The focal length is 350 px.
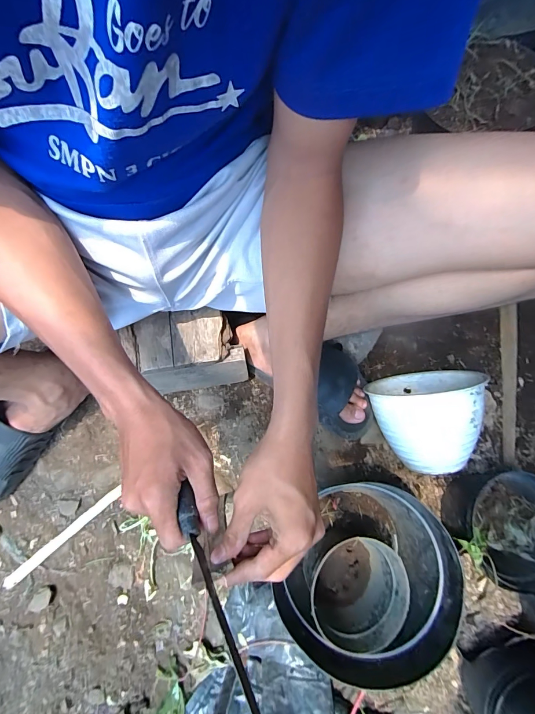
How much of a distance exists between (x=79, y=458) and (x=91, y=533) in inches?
4.84

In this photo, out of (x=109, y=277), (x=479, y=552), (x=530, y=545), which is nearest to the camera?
(x=109, y=277)

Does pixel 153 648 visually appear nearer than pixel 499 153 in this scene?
No

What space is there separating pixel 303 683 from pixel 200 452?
472 mm

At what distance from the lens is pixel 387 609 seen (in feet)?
1.576

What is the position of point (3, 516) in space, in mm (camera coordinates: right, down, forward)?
(-422, 254, 557)

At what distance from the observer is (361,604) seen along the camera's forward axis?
1.666ft

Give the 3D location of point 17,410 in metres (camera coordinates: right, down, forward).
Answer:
(-0.363, 0.077, 0.507)

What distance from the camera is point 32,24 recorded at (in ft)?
0.595

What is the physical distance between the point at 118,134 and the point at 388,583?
60.2 centimetres

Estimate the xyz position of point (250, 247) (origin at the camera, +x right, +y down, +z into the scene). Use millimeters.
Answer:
(-19, -120, 383)

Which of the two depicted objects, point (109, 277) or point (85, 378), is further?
point (109, 277)

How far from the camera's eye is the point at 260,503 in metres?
0.285

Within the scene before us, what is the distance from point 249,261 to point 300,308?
0.123 m

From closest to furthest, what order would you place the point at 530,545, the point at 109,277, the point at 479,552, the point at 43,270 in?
1. the point at 43,270
2. the point at 109,277
3. the point at 479,552
4. the point at 530,545

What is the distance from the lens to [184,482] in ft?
1.015

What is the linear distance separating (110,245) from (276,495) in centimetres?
27.8

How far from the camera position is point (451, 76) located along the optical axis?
0.692ft

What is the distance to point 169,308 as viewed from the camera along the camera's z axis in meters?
0.441

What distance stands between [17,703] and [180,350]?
0.587 m

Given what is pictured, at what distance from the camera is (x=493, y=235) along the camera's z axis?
305 mm

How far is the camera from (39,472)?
0.574 metres

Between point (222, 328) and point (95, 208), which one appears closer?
point (95, 208)
